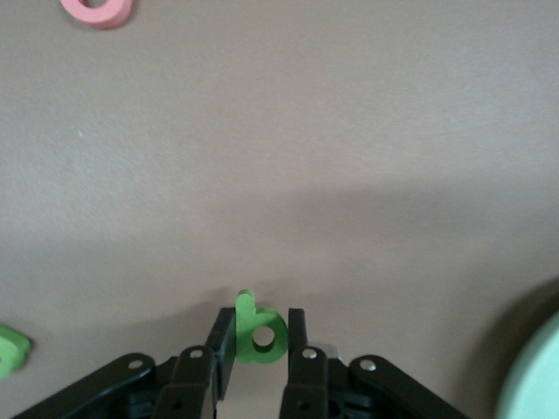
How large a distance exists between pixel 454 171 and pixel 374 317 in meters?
0.093

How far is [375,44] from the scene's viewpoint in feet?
0.593

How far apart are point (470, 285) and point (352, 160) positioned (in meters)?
0.099

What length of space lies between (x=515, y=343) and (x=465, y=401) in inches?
1.78

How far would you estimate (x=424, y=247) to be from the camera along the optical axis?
0.190 meters

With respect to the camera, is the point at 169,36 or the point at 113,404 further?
the point at 169,36

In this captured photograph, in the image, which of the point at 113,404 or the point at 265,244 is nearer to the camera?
the point at 113,404

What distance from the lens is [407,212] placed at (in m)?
0.188

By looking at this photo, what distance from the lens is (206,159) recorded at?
180mm

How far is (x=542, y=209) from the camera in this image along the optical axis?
19.2cm

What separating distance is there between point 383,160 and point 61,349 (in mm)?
204

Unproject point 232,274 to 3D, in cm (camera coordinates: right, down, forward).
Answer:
(-2.7, 3.4, 18.5)

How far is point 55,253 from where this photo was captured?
180mm

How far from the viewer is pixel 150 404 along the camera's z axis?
0.349 feet

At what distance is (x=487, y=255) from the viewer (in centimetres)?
19.2

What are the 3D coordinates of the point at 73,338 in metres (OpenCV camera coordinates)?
(-0.114, 0.068, 0.183)

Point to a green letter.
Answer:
(258,333)

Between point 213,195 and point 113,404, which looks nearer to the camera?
point 113,404
